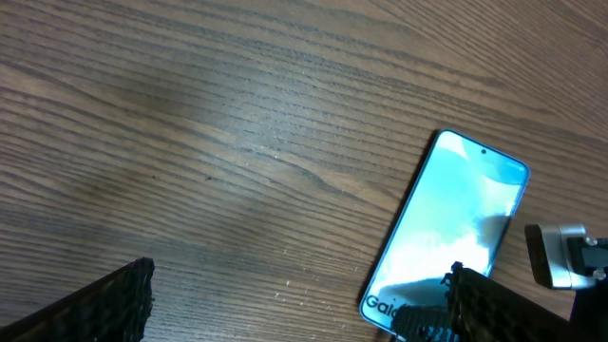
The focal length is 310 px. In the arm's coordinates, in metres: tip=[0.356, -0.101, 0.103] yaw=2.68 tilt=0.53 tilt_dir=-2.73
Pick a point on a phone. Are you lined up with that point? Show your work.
Phone: pixel (471, 180)
Where the gripper would land: (242, 213)
Error right in the image ~ 0.184 m
Error up in the image ~ 0.019 m
Image right, in the arm's axes = (cos(yaw), sin(yaw)) = (cos(2.68), sin(2.68)) = (-0.895, 0.445)
Image up, in the arm's axes = (-sin(yaw), cos(yaw)) = (-0.445, -0.895)
Move = error right * image right + error up * image up = 0.184 * (-0.895, 0.445) + 0.019 * (-0.445, -0.895) = (-0.173, 0.065) m
Target = tip + move = (0.356, -0.101) + (-0.173, 0.065) = (0.183, -0.036) m
Distance to move = sqrt((-0.173)**2 + 0.065**2) = 0.185 m
Lined up (within 0.02 m)? 0.185 >= 0.02, so no
